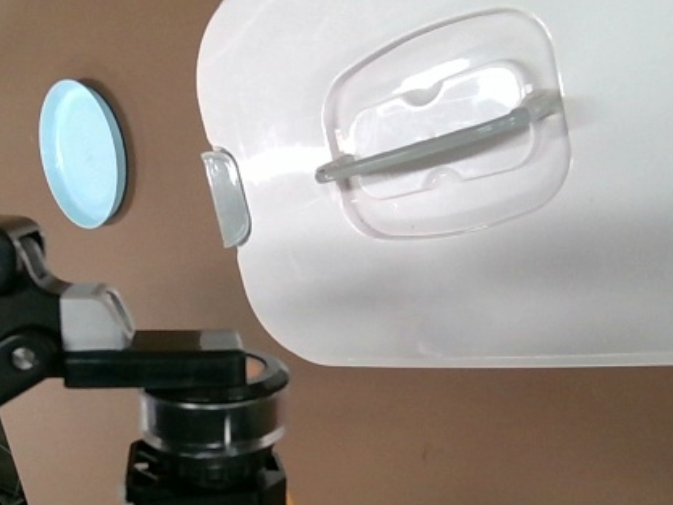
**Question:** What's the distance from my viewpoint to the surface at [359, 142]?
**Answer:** Around 35cm

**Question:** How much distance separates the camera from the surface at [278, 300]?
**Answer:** Around 41cm

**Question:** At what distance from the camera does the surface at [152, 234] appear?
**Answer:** Around 74cm

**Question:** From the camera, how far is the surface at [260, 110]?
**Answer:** Around 38cm

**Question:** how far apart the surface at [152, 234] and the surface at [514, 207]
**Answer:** Around 53cm

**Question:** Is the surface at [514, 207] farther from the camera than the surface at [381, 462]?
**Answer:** No

